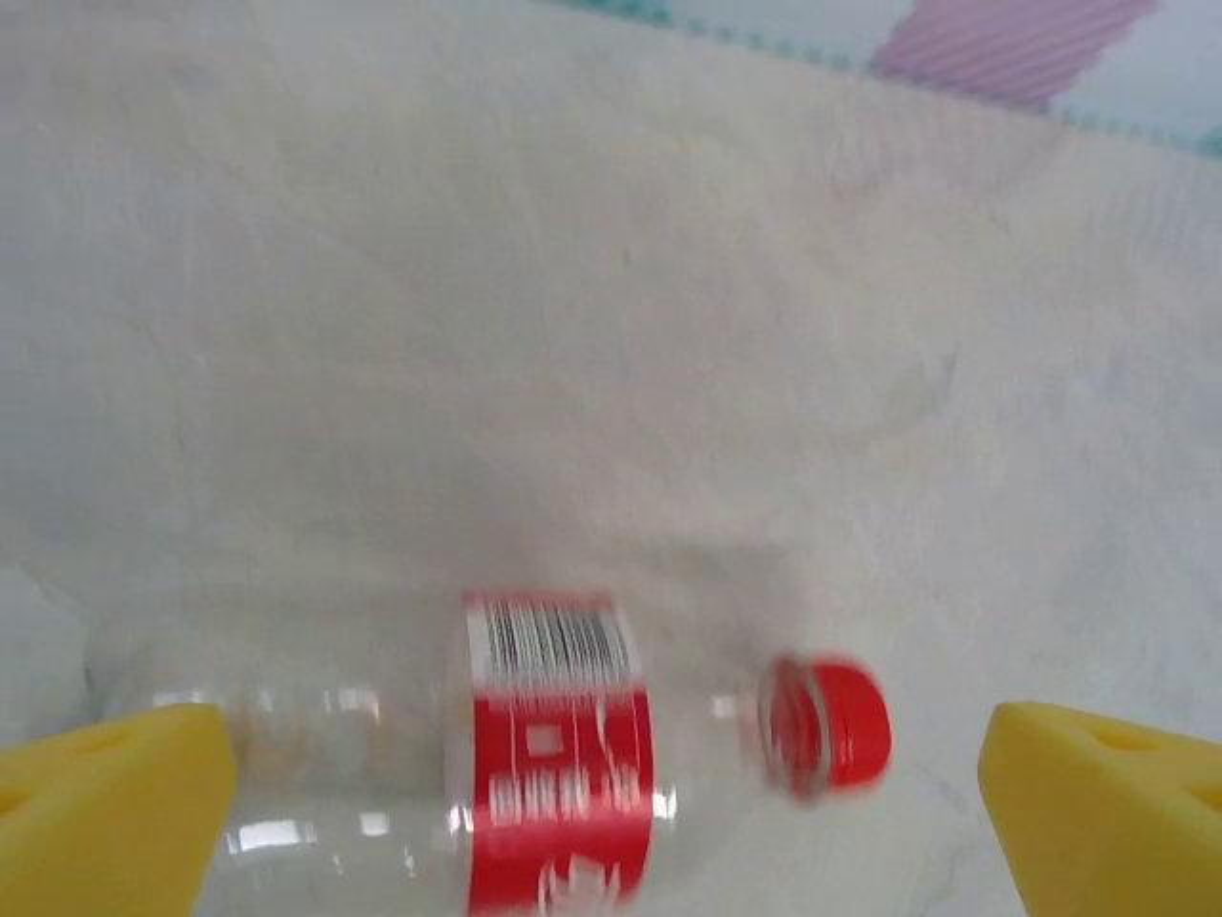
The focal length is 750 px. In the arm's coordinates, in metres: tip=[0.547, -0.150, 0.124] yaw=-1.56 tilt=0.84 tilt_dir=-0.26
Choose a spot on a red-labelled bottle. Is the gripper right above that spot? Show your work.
Red-labelled bottle: at (554, 755)
Spot straight below the gripper: (545, 742)
Offset right in the image ≈ 0.002 m
Offset up in the image ≈ -0.002 m
Image right, in the arm's axes = (cos(yaw), sin(yaw)) = (cos(-1.56), sin(-1.56)) = (0.011, -1.000)
Image up, in the arm's axes = (-sin(yaw), cos(yaw)) = (1.000, 0.011)
Move = offset right · image right + offset up · image up = 0.002 · (0.011, -1.000) + (-0.002) · (1.000, 0.011) = (-0.002, -0.002) m
Target = tip + move = (0.547, -0.150) + (-0.002, -0.002) = (0.545, -0.152) m
Distance to move = √((-0.002)² + (-0.002)²) = 0.003 m
Lined up (within 0.02 m)? 0.003 < 0.02, so yes
